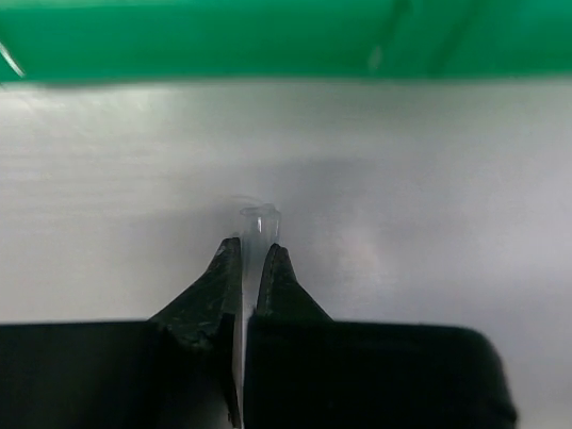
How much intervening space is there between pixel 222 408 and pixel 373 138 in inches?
4.02

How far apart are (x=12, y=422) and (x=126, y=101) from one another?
11.3 centimetres

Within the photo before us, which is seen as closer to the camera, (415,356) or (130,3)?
(415,356)

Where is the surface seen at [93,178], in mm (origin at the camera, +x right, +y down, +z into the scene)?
(-62, -12, 131)

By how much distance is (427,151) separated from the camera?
0.146 m

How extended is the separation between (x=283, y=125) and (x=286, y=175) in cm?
1.7

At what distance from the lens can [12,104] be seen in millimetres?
121

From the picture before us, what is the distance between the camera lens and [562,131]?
0.152 metres

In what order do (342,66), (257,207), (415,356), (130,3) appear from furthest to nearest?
(257,207) → (342,66) → (130,3) → (415,356)

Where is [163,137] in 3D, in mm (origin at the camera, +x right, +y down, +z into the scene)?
(-39, -24, 131)

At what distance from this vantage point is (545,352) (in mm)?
182

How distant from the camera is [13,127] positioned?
0.403ft

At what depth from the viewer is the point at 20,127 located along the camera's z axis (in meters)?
0.123

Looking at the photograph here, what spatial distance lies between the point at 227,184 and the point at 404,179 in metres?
0.062

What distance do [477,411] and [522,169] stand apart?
0.481ft

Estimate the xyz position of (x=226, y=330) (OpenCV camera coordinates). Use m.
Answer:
(-0.011, 0.021, 0.076)

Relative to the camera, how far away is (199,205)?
13.9 centimetres

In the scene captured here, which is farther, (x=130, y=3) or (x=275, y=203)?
(x=275, y=203)

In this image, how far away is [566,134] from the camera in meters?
0.153

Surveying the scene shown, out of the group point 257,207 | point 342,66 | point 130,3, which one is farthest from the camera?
point 257,207

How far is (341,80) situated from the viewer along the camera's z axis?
0.134 m

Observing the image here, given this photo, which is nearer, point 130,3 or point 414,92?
point 130,3

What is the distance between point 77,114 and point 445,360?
0.127 metres
